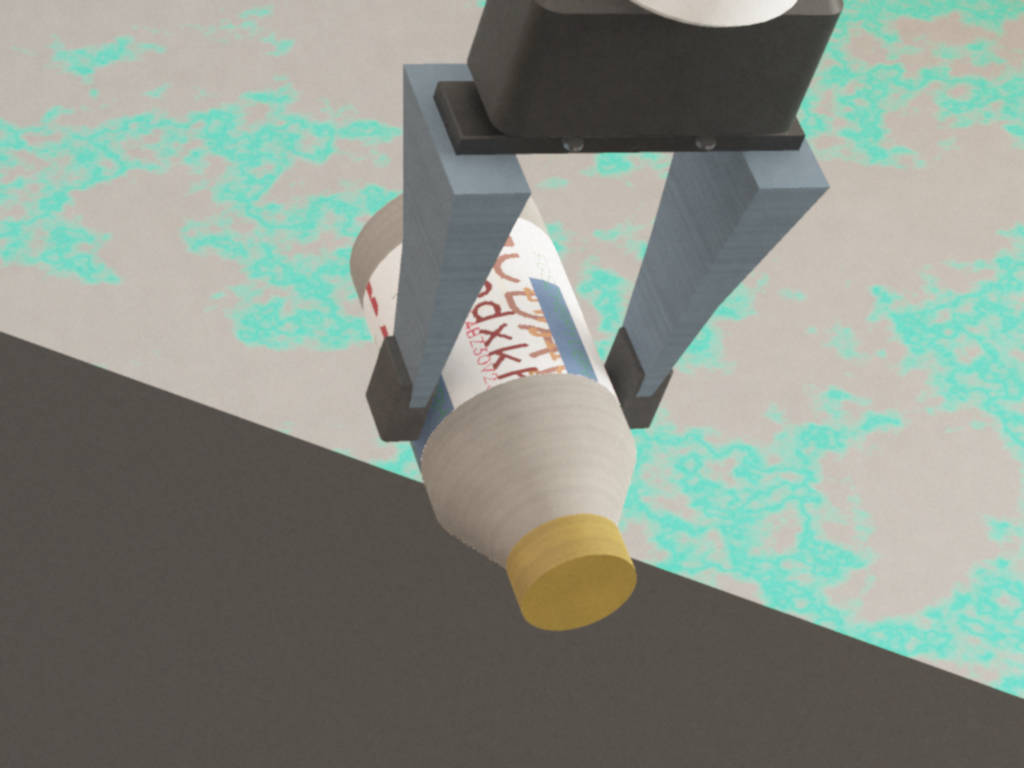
**what depth is the bottle at (520, 426) at**
73.5 centimetres.

**what depth is the surface at (727, 352) at**
218.4 centimetres.

**what depth is the surface at (481, 403) at**
74.1 centimetres.

**what depth is the surface at (585, 43) at**
65.6 centimetres.

**what depth is the surface at (842, 482) at**
207.0 centimetres.

**what depth is the surface at (159, 364) at**
217.3 centimetres.

